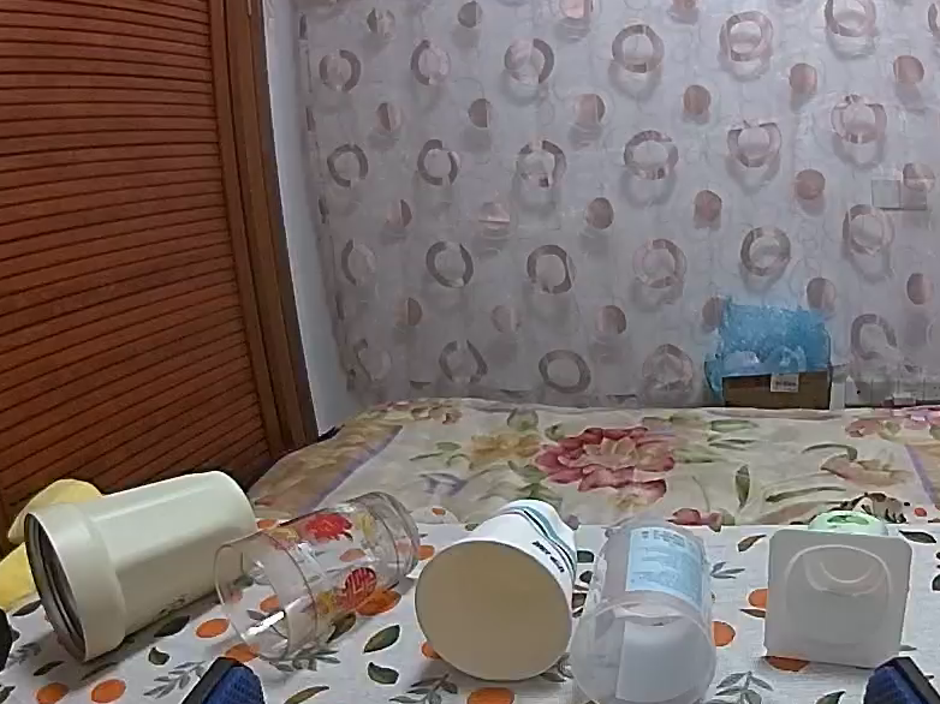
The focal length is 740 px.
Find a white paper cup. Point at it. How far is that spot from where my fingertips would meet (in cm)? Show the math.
Where the fingertips would meet: pixel (569, 666), depth ≈ 12.9 cm
White paper cup: pixel (497, 592), depth ≈ 31.9 cm
Ahead = object depth - fingertip depth = 31.9 - 12.9 = 19.0 cm
Right of the fingertips ≈ -3.0 cm
Down from the fingertips ≈ 2.0 cm
Total distance = √(ahead² + right² + down²) = √(19.0² + (-3.0)² + 2.0²) = 19.3 cm
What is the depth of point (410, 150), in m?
2.183
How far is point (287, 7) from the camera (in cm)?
207.2
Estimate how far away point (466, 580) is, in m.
0.320
